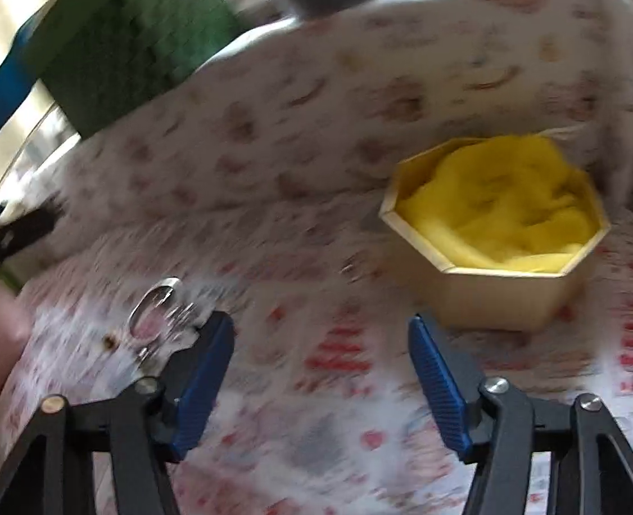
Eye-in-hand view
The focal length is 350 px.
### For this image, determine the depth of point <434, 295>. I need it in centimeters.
15.7 cm

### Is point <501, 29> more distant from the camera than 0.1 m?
yes

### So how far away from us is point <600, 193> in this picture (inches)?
7.6 in

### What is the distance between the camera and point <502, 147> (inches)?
7.3 in

